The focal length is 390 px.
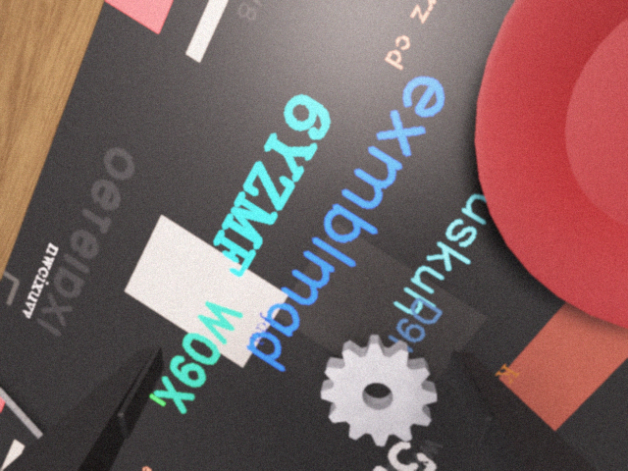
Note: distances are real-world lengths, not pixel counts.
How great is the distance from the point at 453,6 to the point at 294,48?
0.057 metres

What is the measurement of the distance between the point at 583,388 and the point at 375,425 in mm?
84

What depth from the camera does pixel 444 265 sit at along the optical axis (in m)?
0.154

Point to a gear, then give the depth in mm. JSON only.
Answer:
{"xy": [388, 407], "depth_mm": 162}

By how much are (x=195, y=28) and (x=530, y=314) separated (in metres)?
0.171

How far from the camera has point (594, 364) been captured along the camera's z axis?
5.99 inches

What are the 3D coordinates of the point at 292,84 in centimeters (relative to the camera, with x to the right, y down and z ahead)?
(-0.8, -5.8, 14.9)

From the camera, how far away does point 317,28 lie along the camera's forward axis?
0.143 meters

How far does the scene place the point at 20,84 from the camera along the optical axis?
1064mm

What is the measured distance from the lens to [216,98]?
15.5 cm

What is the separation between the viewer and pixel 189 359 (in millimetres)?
183

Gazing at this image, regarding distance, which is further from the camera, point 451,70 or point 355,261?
point 355,261

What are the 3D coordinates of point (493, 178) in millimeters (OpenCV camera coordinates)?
(60, -19, 129)

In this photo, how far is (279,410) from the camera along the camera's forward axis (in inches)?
7.11

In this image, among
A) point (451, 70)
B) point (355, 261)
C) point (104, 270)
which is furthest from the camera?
point (104, 270)

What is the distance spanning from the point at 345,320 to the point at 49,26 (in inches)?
49.08

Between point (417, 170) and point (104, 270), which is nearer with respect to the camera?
point (417, 170)

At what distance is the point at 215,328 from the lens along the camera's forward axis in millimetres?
177
